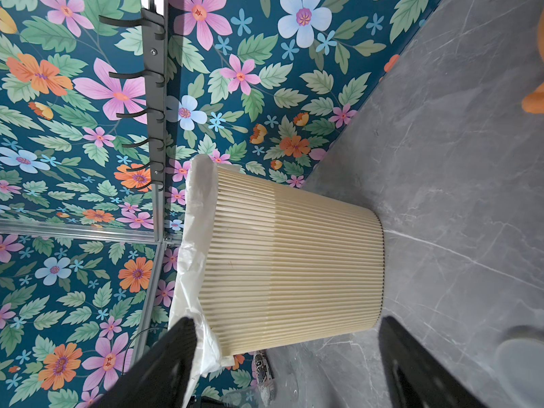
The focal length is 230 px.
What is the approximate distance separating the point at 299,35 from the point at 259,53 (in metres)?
0.07

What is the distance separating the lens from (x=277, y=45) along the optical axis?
0.40 m

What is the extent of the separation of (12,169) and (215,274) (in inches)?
27.88

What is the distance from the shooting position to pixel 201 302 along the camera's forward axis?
23.9 centimetres

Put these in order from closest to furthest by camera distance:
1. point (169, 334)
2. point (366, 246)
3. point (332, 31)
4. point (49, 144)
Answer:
point (169, 334) < point (366, 246) < point (332, 31) < point (49, 144)

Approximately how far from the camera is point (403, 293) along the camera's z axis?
1.074 ft

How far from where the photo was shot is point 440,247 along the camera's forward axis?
287mm

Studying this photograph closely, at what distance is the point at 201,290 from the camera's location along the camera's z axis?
240mm

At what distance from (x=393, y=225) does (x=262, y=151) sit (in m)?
0.36

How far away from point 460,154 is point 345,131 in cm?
26.5

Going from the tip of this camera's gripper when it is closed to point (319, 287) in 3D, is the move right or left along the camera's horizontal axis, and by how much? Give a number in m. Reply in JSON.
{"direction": "right", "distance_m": 0.061}

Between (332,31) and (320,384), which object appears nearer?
(332,31)

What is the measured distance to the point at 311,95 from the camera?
18.54 inches

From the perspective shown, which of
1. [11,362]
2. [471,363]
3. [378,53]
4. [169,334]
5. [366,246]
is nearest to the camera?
[169,334]

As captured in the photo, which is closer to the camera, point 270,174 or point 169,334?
point 169,334

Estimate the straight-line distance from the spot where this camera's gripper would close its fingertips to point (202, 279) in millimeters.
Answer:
154

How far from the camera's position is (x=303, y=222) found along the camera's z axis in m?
0.31

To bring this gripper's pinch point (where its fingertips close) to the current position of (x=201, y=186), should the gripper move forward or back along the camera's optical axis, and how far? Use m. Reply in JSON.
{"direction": "forward", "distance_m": 0.161}

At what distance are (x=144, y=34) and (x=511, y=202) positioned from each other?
0.51 metres

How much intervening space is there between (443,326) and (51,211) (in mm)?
1049

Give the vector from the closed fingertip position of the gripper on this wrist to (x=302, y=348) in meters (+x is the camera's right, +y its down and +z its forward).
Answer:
(0.071, 0.279, 0.465)

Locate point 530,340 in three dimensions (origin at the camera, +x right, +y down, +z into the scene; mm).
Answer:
(236, 116, 201)

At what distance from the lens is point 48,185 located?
2.154ft

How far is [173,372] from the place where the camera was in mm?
84

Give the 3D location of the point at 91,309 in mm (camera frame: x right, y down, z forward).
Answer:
(-588, 321, 773)

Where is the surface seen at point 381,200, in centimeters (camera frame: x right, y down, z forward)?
(19.1, -0.6, 39.0)

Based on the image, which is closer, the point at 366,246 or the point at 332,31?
the point at 366,246
